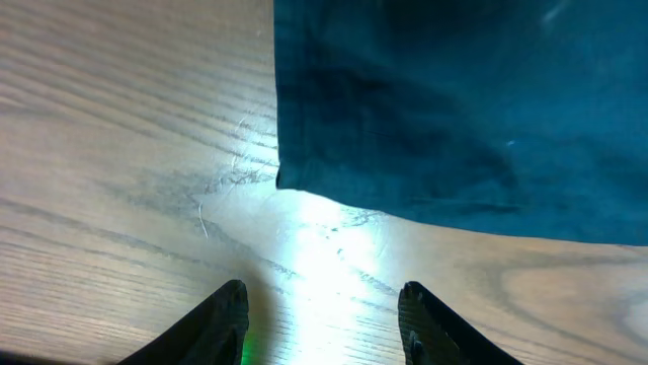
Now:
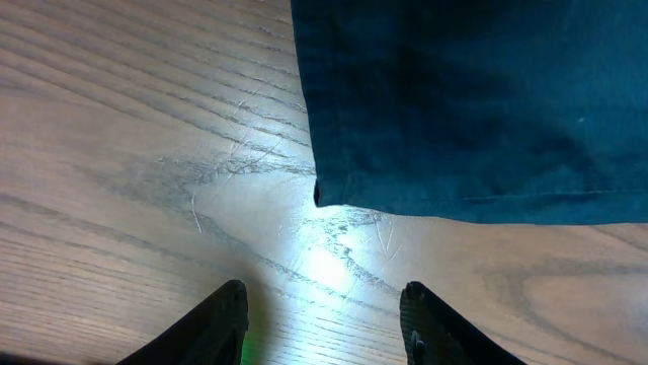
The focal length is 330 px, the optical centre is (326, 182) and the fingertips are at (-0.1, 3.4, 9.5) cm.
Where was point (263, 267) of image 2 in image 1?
[264, 267]
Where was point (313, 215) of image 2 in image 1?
[307, 219]
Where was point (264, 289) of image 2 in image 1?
[265, 288]
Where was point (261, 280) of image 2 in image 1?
[262, 279]
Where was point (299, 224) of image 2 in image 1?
[295, 228]
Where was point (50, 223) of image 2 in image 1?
[71, 232]
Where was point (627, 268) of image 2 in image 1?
[593, 259]
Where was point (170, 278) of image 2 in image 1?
[179, 280]
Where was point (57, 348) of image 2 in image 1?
[75, 349]
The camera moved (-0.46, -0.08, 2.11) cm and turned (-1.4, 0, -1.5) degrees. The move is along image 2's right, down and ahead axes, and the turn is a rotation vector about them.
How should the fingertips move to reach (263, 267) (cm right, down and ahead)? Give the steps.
In image 1: (264, 267)
Lens distortion: small
Without the rotation = (264, 267) rotated by (1.4, 0, 1.5) degrees = (262, 257)
Parallax in y = 257 - 267 = -10 px
Pixels from centre = 257 - 182 = 75 px
Depth = (focal length * move down - pixels from centre * move ahead) / parallax = (330 * (-0.08) - 75 * 2.11) / (-10) = (-26.4 - 158.25) / (-10) = -184.65 / (-10) = 18.5 cm
Right of the camera = (x - centre x) * depth / focal length = (263 - 326) * 18.5 / 330 = -3.5 cm
Down from the camera = (y - centre y) * depth / focal length = (267 - 182) * 18.5 / 330 = 4.8 cm
From the fingertips = (right, down, depth) - fingertips = (-3.5, 4.8, 18.5) - (-0.1, 3.4, 9.5) = (-3.4, 1.4, 9.0) cm
Between the fingers? no
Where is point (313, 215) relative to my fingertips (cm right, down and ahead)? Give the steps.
In image 1: (307, 219)
Lens distortion: small
Without the rotation = (307, 219) rotated by (1.4, 0, 1.5) degrees = (306, 210)
Parallax in x = 306 - 313 = -7 px, too small to triangulate
Depth by eye: about 17.7 cm
Right of the camera = (x - centre x) * depth / focal length = (313 - 326) * 17.7 / 330 = -0.7 cm
Down from the camera = (y - centre y) * depth / focal length = (215 - 182) * 17.7 / 330 = 1.8 cm
From the fingertips = (right, down, depth) - fingertips = (-0.7, 1.8, 17.7) - (-0.1, 3.4, 9.5) = (-0.6, -1.6, 8.2) cm
Between the fingers? no
